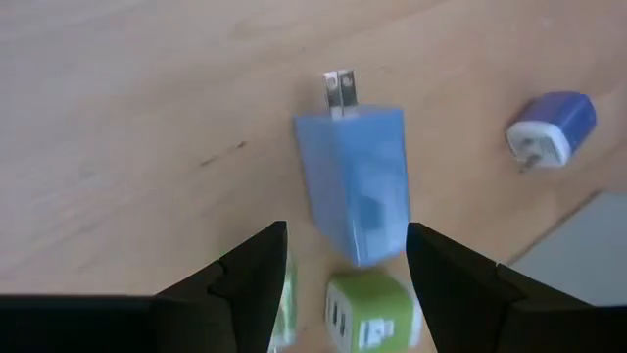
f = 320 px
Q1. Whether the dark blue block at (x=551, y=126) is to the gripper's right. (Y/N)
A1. Y

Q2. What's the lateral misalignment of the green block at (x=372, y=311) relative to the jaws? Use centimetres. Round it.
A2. right: 2 centimetres

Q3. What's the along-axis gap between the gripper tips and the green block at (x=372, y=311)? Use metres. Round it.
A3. about 0.03 metres

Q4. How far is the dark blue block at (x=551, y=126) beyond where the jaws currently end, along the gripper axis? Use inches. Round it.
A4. about 3 inches

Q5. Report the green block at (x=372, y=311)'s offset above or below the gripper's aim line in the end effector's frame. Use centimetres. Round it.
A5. down: 6 centimetres

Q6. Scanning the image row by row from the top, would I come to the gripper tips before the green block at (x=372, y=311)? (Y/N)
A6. Y

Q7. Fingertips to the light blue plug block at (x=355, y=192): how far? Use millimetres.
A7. about 17 millimetres

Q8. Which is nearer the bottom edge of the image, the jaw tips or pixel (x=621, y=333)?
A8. pixel (x=621, y=333)

